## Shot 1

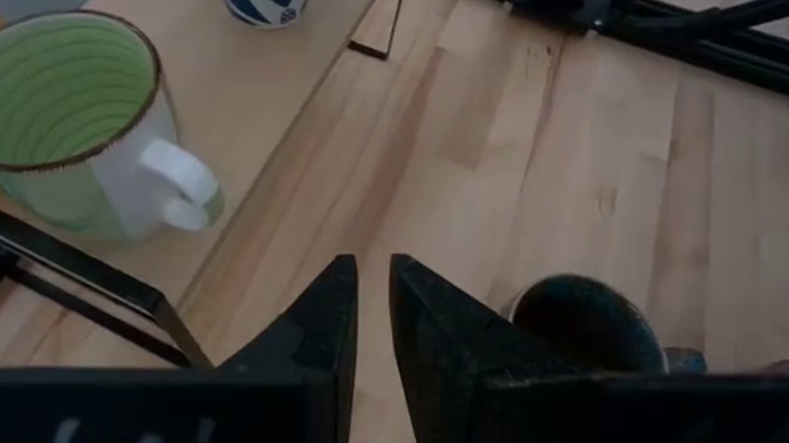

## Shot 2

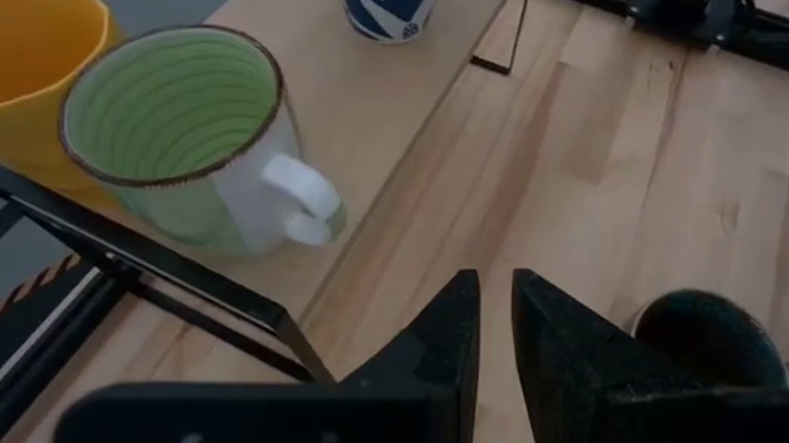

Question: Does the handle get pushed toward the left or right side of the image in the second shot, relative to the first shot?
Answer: right

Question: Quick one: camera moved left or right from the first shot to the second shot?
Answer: left

